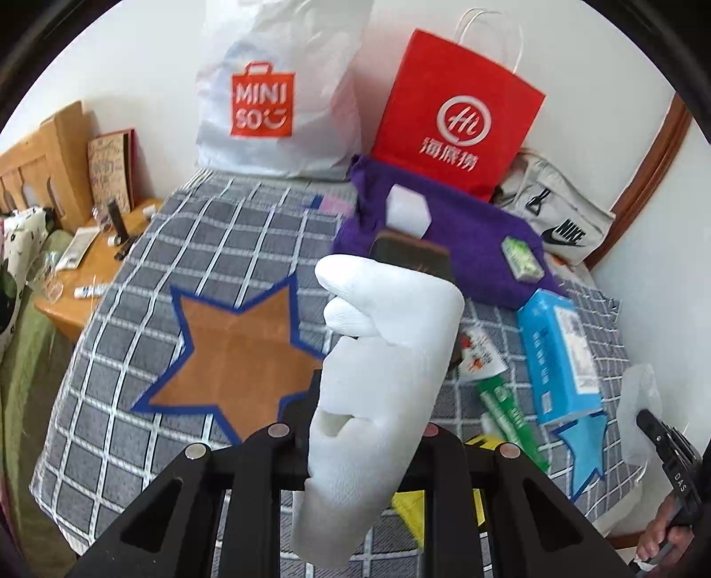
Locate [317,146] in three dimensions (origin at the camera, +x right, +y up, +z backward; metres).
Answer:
(-0.044, 0.215, -0.313)

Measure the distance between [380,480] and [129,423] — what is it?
207mm

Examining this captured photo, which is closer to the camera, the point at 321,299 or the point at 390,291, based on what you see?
the point at 390,291

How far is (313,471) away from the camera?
0.206 feet

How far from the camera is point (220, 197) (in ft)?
1.01

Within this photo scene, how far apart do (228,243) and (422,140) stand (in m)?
0.32

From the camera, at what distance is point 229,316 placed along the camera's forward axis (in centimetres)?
22.7

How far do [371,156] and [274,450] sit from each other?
1.453ft

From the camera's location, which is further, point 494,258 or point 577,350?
point 494,258

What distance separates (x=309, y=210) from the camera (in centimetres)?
33.3

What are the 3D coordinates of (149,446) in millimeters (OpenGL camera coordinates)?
(-153, -104, -145)

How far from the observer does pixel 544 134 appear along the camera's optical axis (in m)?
0.39

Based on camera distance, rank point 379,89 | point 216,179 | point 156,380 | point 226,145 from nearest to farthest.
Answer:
point 156,380
point 226,145
point 216,179
point 379,89

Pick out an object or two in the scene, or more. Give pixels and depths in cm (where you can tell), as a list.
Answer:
- brown star (240,355): 21.1 cm
- folded white foam sheet (382,391): 6.9 cm
- checked bed cover (130,397): 15.8 cm
- wooden bedside table (84,266)

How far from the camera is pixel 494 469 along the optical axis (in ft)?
0.20

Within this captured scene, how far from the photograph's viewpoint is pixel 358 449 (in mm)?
60

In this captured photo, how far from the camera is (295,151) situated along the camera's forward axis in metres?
0.31

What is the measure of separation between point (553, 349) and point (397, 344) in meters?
0.27
